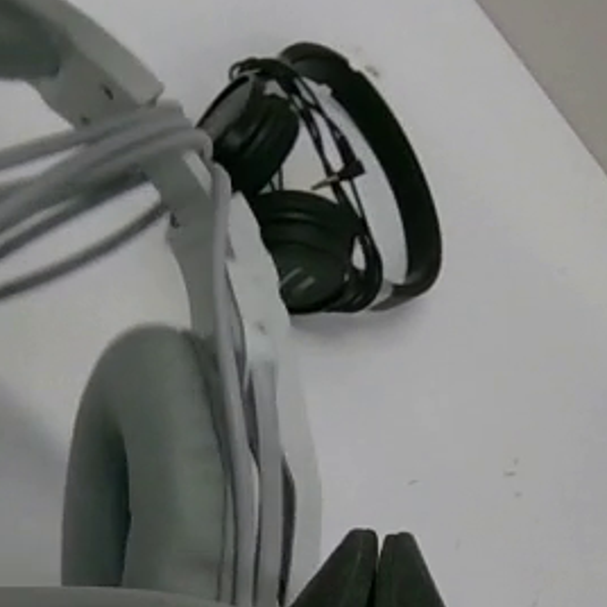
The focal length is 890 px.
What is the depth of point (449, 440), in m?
0.541
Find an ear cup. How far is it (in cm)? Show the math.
Pixel: (311, 234)
Endpoints: (297, 191), (335, 303)
Apparent span = sqrt((335 - 297)^2 + (303 - 191)^2) = 118 px
Real span: about 6.1 cm
Distance from the camera = focal length * real span / apparent span = 890 * 6.1 / 118 = 46.0 cm
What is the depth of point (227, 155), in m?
0.421
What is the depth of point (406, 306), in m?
0.543
